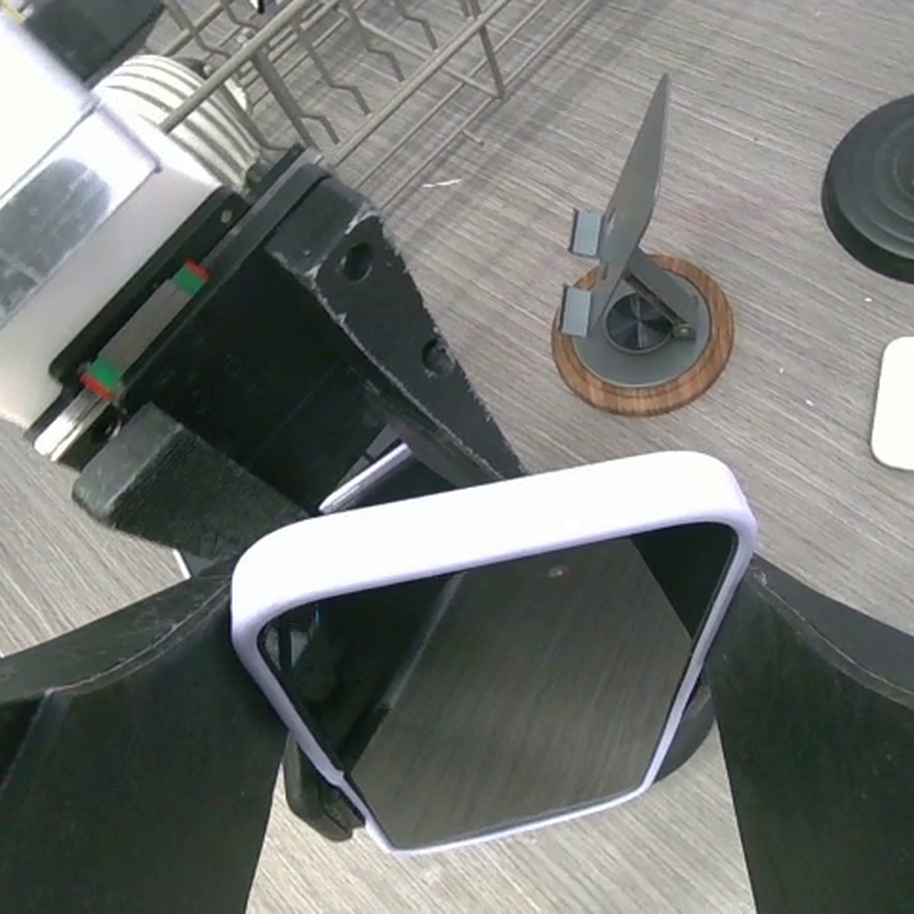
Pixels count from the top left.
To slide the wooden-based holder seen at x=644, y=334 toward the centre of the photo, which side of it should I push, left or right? Right.
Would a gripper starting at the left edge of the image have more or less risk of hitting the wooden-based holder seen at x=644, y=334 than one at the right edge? Less.
